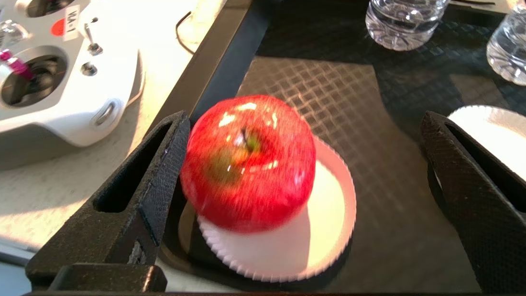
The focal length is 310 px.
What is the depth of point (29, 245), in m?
0.207
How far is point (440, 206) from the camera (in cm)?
22.0
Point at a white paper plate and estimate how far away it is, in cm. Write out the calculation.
Position in the image: (318, 224)
Opposite edges: (228, 266), (352, 180)
Size in the image = sqrt((352 - 228)^2 + (266 - 180)^2) = 151 px
Physical size ≈ 9.7 cm
Depth = focal length * physical size / size in the image = 310 * 9.7 / 151 = 19.9 cm
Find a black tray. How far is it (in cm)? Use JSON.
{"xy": [356, 76], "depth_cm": 28.4}
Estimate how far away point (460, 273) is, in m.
0.198
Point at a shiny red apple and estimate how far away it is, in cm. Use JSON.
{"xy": [247, 162], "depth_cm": 15.3}
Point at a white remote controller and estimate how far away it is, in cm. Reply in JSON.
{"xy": [45, 51], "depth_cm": 23.8}
